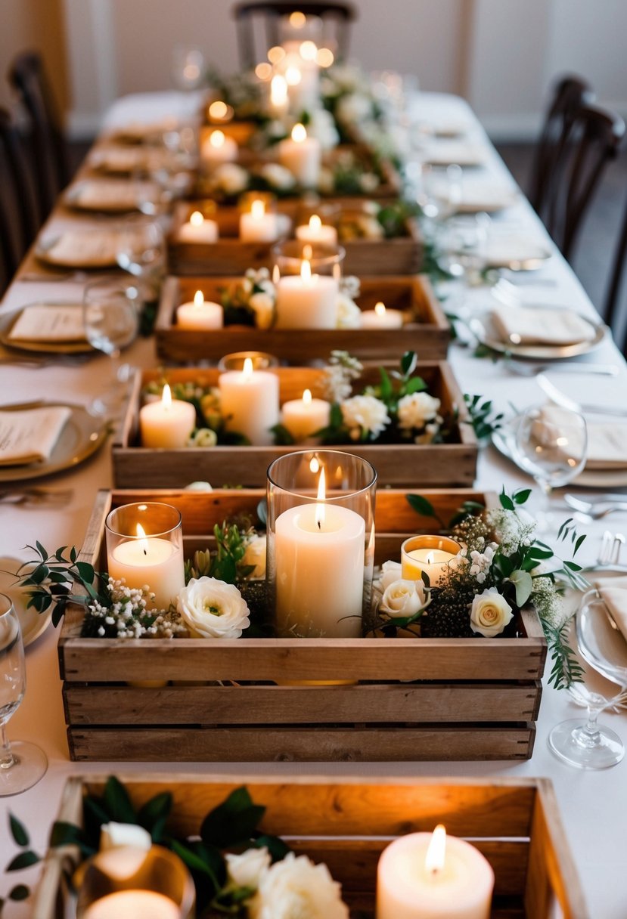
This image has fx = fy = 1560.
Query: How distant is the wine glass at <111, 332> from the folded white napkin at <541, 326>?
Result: 2.0 feet
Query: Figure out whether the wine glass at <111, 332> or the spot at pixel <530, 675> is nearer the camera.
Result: the spot at pixel <530, 675>
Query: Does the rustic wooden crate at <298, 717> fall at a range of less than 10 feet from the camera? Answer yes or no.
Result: yes
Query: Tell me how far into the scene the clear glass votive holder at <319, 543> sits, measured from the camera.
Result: 4.4 feet
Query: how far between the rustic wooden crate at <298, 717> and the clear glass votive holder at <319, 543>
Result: 0.5 feet
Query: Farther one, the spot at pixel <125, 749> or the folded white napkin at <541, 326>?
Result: the folded white napkin at <541, 326>
